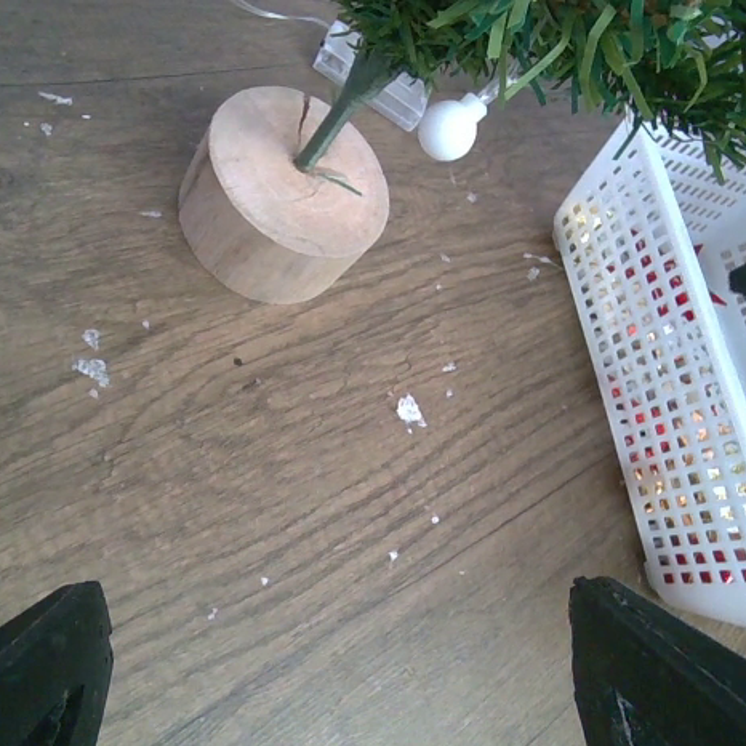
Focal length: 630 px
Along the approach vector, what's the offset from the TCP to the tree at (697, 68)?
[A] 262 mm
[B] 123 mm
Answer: B
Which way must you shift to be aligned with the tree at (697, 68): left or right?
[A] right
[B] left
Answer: A
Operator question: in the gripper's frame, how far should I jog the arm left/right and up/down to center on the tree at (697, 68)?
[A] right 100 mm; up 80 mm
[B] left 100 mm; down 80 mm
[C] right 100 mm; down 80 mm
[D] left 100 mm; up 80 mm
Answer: A
